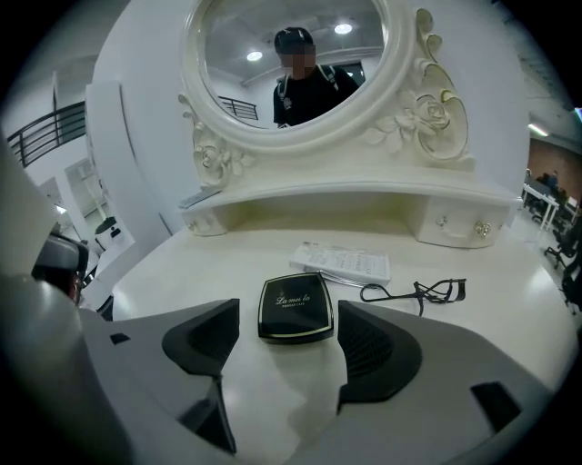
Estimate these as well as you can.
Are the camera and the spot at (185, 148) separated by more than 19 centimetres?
yes

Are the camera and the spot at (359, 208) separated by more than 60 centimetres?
no

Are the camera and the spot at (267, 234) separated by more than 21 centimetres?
yes

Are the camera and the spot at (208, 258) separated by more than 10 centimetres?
yes

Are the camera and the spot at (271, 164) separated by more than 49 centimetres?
no

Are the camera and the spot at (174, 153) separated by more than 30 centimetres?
yes

